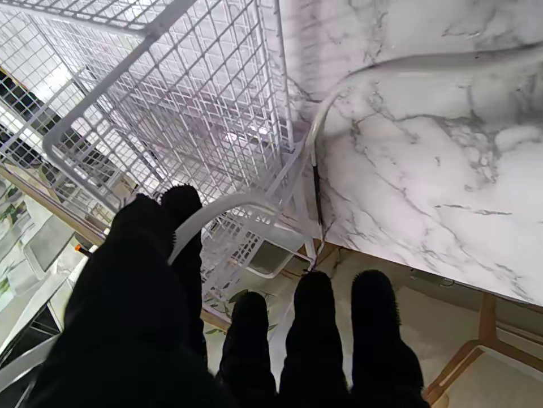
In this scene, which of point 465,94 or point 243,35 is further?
point 243,35

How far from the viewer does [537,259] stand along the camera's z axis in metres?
0.269

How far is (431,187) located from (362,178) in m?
0.060

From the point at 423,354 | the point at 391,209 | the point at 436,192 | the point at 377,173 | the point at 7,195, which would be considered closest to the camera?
the point at 436,192

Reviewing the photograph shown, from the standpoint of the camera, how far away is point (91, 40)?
13.58 inches

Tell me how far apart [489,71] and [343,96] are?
86mm

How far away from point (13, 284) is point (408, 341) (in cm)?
168.0

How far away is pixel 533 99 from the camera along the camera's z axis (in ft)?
0.561

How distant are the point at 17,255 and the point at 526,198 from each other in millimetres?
2002

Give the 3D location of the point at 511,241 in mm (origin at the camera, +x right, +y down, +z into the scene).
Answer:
(193, 31, 267)

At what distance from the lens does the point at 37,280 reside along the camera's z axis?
1.281 metres

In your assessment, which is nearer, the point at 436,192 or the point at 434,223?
the point at 436,192

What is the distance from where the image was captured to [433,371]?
0.518 m

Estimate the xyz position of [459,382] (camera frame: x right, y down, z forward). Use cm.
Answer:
(28.9, 27.7, 49.6)

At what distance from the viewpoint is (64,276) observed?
120.9cm

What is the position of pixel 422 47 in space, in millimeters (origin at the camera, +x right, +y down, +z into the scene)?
(80, -83, 177)

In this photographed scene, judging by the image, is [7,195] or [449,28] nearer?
[449,28]

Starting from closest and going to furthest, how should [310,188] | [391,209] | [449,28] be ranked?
[449,28], [391,209], [310,188]

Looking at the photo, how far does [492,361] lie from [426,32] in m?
0.547

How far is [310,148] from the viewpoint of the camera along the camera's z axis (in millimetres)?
303

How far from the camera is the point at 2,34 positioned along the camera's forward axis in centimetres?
48.6

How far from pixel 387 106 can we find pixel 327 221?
218 millimetres

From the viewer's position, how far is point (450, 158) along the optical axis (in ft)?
0.754
